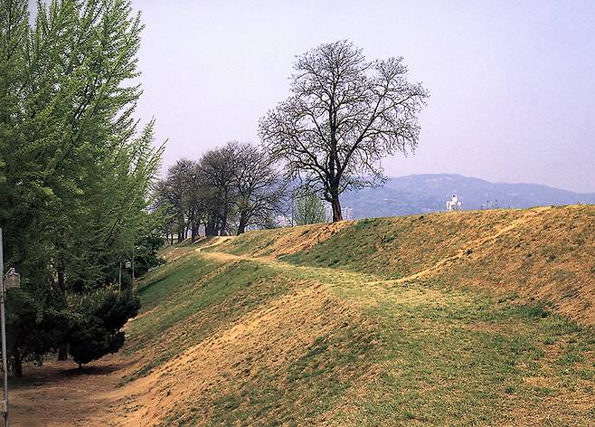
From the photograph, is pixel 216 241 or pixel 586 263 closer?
pixel 586 263

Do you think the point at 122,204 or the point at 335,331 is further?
the point at 122,204

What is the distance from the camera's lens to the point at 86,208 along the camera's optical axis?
14.0 meters

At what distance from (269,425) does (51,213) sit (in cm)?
708

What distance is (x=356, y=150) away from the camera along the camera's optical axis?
38656mm

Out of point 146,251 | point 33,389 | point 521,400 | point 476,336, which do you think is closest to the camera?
point 521,400

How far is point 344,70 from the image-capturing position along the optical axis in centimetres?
3856

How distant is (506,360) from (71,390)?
60.5 ft

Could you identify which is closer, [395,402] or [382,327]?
[395,402]

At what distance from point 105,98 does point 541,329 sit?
12296 millimetres

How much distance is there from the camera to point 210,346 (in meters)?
21.6

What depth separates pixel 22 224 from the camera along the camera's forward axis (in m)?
13.1

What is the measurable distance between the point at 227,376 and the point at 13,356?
13094mm

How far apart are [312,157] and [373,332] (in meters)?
26.3

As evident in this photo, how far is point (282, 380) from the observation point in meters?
14.1

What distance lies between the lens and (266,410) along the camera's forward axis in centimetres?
1285

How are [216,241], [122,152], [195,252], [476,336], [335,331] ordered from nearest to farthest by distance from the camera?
1. [476,336]
2. [335,331]
3. [122,152]
4. [195,252]
5. [216,241]

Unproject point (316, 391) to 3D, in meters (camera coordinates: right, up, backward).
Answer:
(0.43, -3.94, -12.21)

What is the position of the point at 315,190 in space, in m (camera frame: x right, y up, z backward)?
(1.24, 1.62, -38.69)

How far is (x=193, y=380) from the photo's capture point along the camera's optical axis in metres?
18.6

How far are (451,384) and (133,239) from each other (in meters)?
19.1

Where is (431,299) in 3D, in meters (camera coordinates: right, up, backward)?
(4.00, -2.57, -16.41)

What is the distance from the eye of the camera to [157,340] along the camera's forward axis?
28844 millimetres
